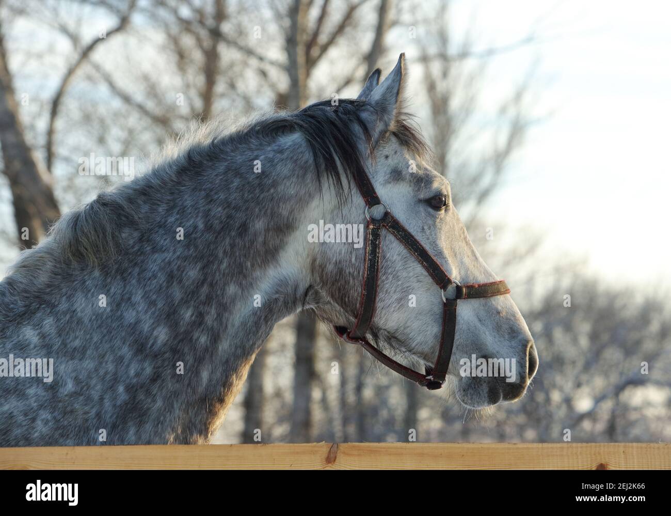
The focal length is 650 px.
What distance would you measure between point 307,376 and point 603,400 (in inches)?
211

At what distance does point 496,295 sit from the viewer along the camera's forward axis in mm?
3250

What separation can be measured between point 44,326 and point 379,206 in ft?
5.26

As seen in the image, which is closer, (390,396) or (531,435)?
(531,435)

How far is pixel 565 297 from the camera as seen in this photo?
20.6 ft

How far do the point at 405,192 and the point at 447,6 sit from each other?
13.7 m

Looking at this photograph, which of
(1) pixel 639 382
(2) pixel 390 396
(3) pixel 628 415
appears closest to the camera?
(1) pixel 639 382

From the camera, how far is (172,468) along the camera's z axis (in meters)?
2.48

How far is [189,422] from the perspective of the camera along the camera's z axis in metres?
2.84

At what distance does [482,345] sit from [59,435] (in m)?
1.95

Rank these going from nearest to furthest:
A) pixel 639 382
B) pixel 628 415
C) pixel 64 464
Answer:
pixel 64 464 < pixel 639 382 < pixel 628 415

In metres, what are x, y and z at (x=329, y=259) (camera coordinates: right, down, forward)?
(-0.03, 0.00, 3.07)

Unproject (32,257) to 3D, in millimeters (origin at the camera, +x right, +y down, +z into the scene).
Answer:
(-1400, -2, 2994)

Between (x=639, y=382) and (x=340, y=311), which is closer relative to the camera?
(x=340, y=311)

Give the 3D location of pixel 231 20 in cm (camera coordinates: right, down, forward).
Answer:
(-214, -489, 1333)

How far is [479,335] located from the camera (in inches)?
124

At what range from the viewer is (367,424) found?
1961cm

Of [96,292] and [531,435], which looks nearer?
[96,292]

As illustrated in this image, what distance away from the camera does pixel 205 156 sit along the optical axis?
126 inches

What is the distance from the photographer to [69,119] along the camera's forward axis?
1398cm

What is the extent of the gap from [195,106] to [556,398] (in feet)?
33.9

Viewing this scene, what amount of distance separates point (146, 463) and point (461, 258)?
174 cm

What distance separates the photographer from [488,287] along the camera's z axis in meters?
3.23
